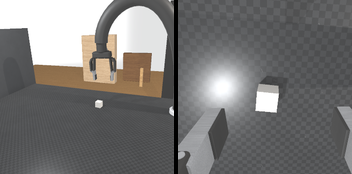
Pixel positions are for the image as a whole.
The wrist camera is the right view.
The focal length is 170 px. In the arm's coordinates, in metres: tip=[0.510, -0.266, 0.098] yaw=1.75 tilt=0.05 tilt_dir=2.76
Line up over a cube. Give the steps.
Cube: at (267, 98)
Going straight down, the gripper lands at: (276, 69)
Error right in the image ≈ -0.014 m
Error up in the image ≈ -0.033 m
Image right, in the arm's axes = (cos(yaw), sin(yaw)) = (cos(1.75), sin(1.75)) = (-0.178, 0.984)
Image up, in the arm's axes = (-sin(yaw), cos(yaw)) = (-0.984, -0.178)
Move = error right × image right + error up × image up = -0.014 × (-0.178, 0.984) + (-0.033) × (-0.984, -0.178) = (0.035, -0.008) m
New position = tip + move = (0.510, -0.266) + (0.035, -0.008) = (0.545, -0.274) m
Length of the move = √(0.035² + (-0.008)²) = 0.036 m
Lined up before the move (within 0.02 m)? 0.036 ≥ 0.02, so no
